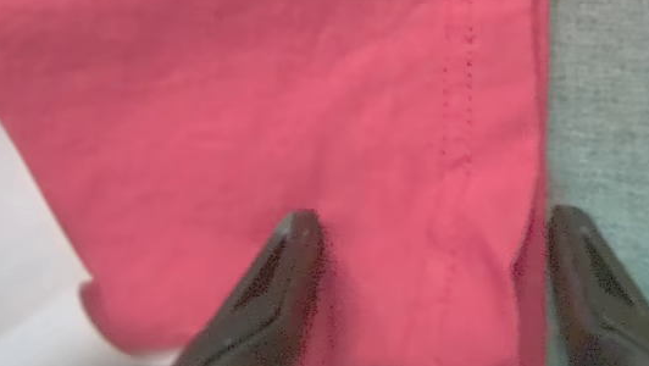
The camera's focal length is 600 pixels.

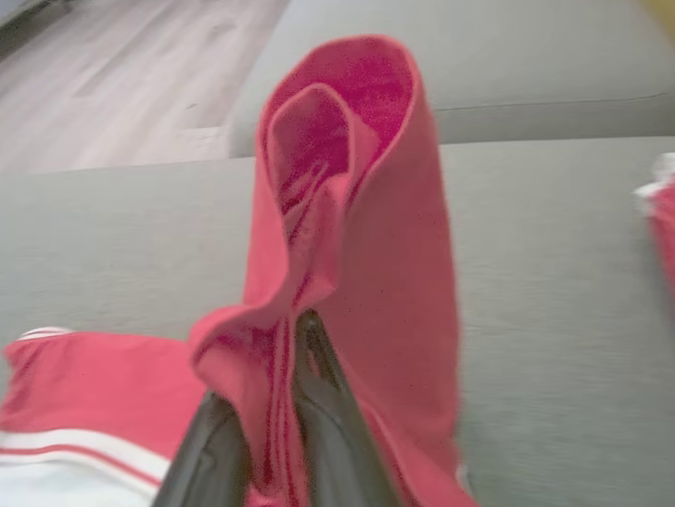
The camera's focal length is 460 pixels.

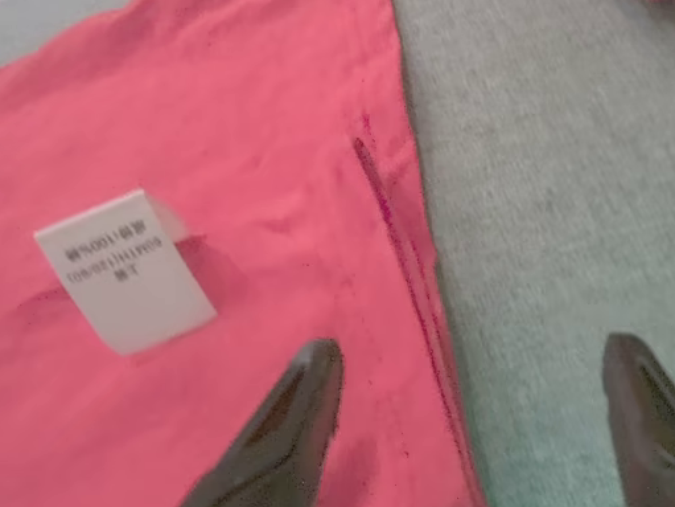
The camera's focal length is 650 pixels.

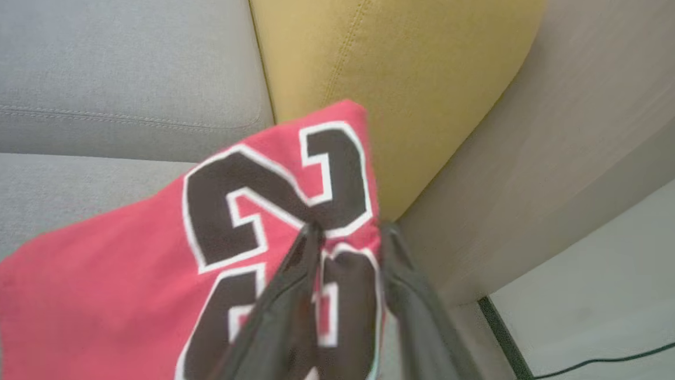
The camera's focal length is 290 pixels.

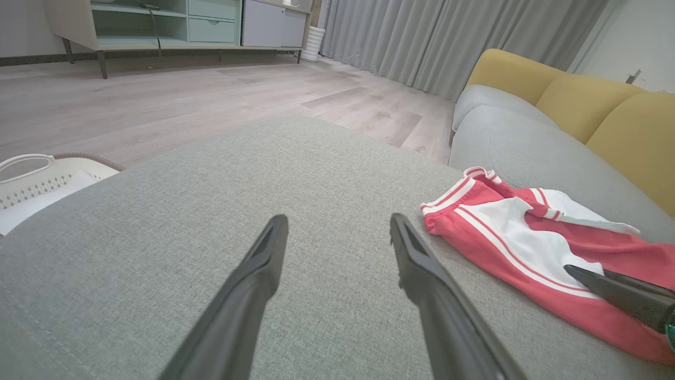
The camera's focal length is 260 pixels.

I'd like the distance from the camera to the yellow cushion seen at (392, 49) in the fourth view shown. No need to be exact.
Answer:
35cm.
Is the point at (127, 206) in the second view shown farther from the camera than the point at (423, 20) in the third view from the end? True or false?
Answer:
True.
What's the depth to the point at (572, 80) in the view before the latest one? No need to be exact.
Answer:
37cm.
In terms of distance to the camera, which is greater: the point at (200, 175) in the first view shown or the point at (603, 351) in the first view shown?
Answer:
The point at (200, 175) in the first view shown.
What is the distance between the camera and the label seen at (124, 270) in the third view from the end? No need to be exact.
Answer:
16cm.
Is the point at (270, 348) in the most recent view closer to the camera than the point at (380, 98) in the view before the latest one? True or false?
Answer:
True.
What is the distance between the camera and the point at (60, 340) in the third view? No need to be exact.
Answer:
19cm.
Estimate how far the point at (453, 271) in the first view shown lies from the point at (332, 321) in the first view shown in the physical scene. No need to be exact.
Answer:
2cm.
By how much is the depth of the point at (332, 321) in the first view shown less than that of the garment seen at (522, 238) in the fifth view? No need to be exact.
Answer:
15cm.
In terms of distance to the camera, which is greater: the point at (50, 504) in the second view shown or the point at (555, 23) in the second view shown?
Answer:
The point at (555, 23) in the second view shown.
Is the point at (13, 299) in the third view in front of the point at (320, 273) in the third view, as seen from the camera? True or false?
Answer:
False.
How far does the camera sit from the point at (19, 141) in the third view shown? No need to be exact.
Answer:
26cm.
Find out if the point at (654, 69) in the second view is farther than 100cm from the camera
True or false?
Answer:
False.
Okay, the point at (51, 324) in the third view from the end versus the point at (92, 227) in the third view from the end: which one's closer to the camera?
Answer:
The point at (92, 227) in the third view from the end.
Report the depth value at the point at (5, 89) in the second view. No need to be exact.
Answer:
183cm.
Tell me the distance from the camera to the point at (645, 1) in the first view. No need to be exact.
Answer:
11cm.
